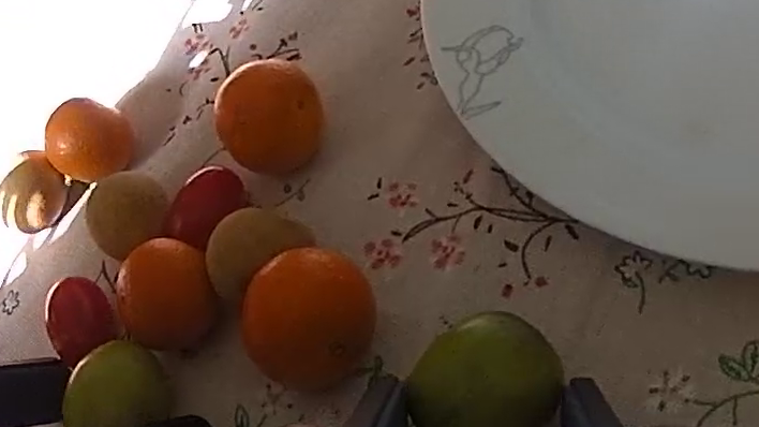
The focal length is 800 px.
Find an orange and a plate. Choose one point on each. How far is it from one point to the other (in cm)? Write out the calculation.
Orange: pixel (310, 312), depth ≈ 17.5 cm
Plate: pixel (750, 17), depth ≈ 21.5 cm
Gap across the image ≈ 13.9 cm
Depth gap = 21.5 − 17.5 = 4.0 cm
Distance = √(gap across the image² + depth gap²) = √(13.9² + 4.0²) = 14.5 cm
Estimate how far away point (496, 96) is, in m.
0.209
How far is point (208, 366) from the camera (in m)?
0.201
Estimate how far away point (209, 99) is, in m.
0.256
